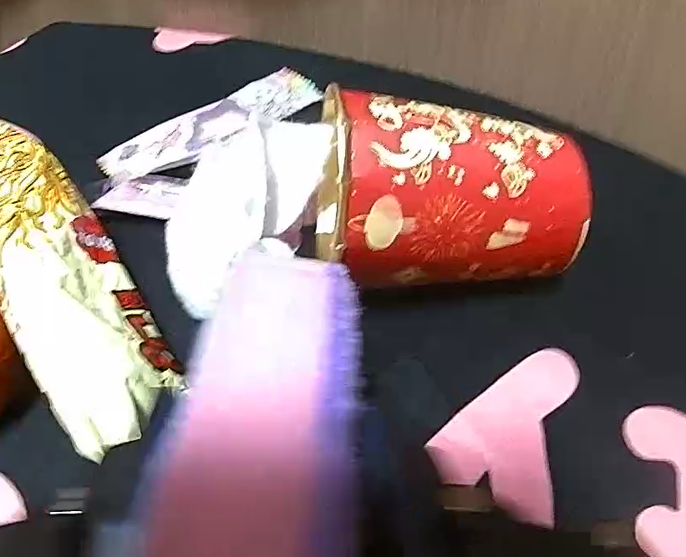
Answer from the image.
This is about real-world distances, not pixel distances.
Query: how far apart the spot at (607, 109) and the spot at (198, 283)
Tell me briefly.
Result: It comes to 23.0 centimetres.
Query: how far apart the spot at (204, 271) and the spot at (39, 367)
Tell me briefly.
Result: It comes to 5.7 centimetres.
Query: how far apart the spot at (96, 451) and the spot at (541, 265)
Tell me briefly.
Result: It comes to 14.2 centimetres.
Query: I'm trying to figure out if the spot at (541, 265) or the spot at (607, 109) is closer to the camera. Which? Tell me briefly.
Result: It's the spot at (541, 265).
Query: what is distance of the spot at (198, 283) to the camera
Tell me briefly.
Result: It's roughly 15.3 centimetres from the lens.
